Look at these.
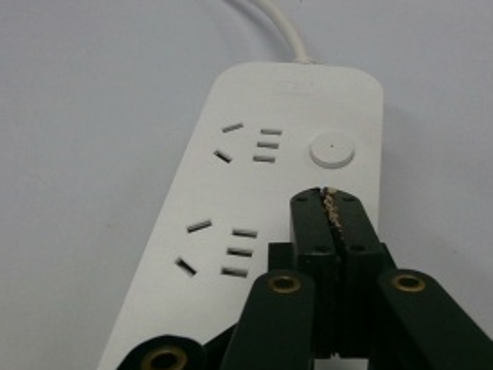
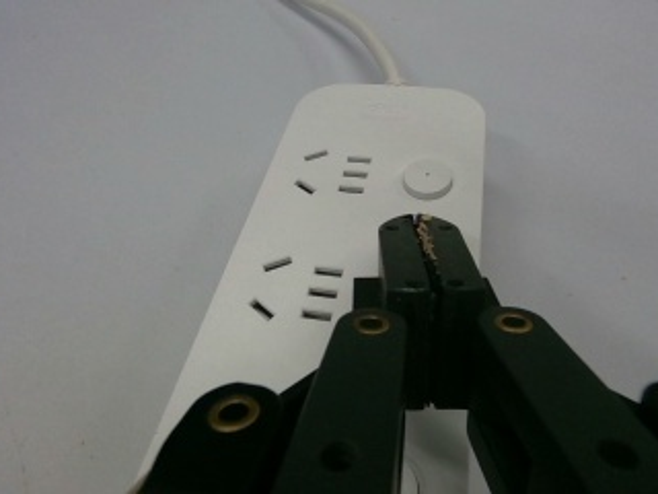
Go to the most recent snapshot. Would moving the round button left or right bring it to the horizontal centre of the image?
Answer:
left
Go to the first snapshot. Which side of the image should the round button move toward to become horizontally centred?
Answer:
left
